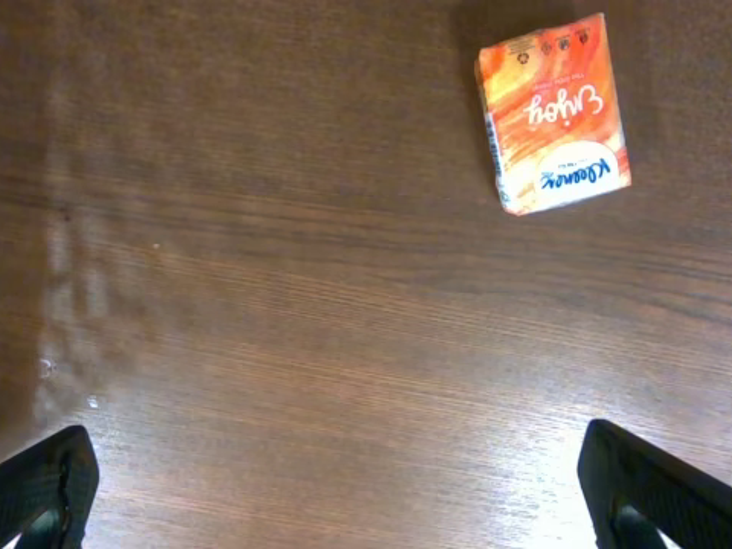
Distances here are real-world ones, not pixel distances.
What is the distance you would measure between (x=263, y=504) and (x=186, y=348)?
11.1cm

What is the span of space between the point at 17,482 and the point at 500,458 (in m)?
0.269

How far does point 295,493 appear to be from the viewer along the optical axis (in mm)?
303

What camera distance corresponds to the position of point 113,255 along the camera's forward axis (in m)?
0.269

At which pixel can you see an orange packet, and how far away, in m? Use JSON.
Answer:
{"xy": [554, 113], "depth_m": 0.219}

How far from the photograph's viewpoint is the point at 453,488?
29.8cm

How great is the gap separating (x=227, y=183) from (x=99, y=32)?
0.319 feet

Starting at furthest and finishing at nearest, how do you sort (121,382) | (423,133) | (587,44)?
(121,382)
(423,133)
(587,44)

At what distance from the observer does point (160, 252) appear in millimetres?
268

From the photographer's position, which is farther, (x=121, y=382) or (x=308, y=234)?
(x=121, y=382)

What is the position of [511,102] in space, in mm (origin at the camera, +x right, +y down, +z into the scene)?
(63, -75, 220)

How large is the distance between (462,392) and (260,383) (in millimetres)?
116

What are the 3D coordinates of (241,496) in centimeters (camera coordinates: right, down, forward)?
(-7.8, 13.9, 30.4)

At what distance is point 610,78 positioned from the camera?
216mm

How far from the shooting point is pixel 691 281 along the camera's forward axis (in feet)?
0.867

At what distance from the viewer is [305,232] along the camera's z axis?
10.36 inches

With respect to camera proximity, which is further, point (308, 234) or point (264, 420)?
point (264, 420)

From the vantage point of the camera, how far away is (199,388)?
0.287m
